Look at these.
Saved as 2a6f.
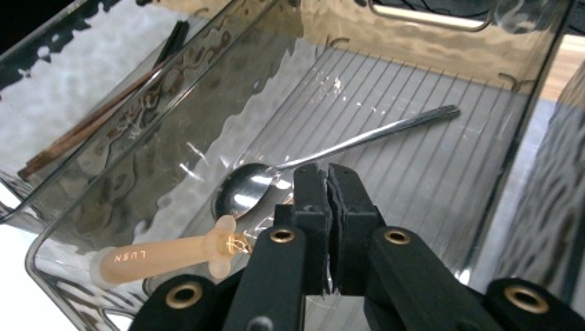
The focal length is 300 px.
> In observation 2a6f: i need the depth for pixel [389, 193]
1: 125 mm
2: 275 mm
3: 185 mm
3
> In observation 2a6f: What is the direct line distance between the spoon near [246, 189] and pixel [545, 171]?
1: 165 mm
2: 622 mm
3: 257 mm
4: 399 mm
1
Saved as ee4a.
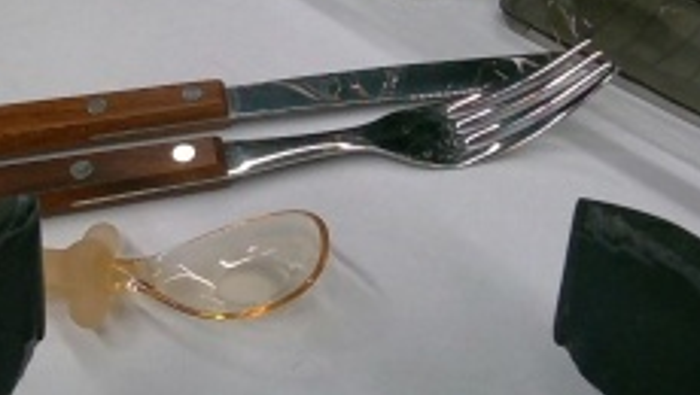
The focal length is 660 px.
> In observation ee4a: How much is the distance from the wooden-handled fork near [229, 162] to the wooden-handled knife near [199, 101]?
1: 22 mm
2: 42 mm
1
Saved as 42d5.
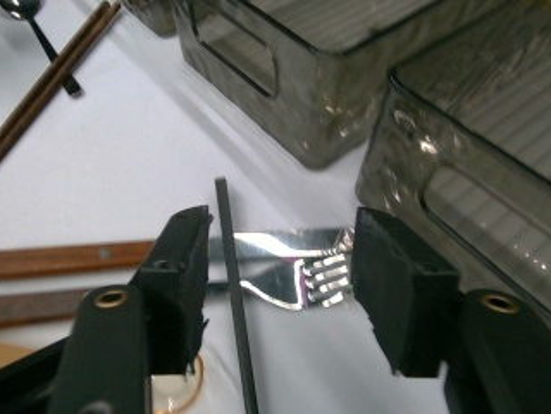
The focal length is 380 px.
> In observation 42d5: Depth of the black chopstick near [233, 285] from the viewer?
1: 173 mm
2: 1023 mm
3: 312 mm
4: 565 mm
1
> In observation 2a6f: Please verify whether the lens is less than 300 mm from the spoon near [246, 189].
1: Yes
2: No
1
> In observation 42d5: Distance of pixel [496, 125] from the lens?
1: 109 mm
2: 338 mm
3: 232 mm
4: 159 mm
3
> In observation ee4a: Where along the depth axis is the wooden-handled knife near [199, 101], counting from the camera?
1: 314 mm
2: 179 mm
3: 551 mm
2
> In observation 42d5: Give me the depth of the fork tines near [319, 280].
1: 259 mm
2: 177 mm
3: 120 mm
2
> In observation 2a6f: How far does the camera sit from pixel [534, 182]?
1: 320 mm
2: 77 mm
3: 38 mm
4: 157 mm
4
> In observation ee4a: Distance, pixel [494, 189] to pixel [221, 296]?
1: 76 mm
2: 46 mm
1
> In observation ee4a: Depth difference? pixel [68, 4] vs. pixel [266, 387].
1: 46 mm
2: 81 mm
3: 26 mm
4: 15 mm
2
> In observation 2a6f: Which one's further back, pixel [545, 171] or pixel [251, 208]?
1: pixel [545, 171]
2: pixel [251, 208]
2
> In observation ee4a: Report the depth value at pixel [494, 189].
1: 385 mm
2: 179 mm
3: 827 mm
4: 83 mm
2
